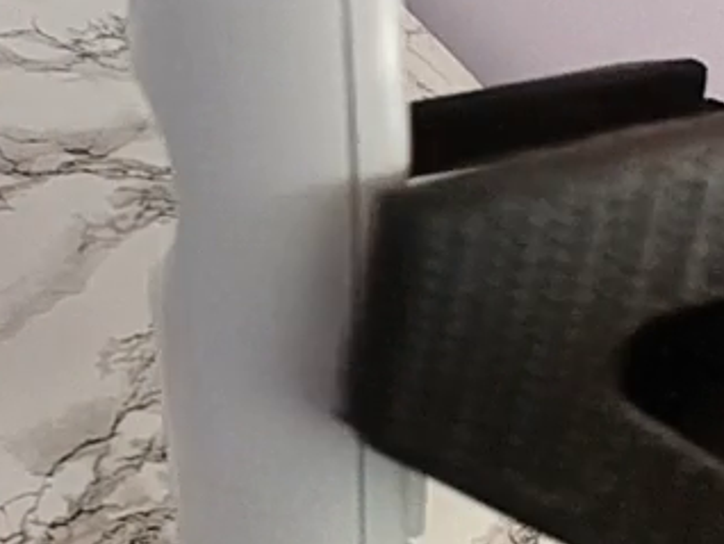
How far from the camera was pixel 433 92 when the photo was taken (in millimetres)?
656

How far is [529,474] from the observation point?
4.3 cm

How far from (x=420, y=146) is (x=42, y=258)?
288 millimetres

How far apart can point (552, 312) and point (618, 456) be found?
10 millimetres

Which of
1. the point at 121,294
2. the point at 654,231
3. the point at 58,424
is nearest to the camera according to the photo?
the point at 654,231

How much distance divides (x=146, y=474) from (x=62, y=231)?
133mm

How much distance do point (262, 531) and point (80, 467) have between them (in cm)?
26.7

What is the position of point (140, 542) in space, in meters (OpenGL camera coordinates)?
(-0.085, -0.109, -0.283)

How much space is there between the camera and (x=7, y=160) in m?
0.37

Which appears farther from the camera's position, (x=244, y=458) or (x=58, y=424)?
(x=58, y=424)

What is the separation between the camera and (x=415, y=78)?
0.66 m

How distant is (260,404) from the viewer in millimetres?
50

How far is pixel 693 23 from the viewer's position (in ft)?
2.02

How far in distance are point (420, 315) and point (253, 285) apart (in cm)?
1.2

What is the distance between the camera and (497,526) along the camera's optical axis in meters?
0.38

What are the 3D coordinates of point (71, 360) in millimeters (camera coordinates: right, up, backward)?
(-126, -41, -319)

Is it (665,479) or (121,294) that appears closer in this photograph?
(665,479)

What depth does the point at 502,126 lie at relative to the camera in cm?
10.7

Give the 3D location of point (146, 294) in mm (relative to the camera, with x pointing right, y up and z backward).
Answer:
(-104, -12, -364)

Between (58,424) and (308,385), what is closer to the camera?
(308,385)

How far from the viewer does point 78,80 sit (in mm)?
435

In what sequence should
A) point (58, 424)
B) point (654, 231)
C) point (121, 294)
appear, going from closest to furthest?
point (654, 231) < point (58, 424) < point (121, 294)

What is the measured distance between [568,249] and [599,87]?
0.08m
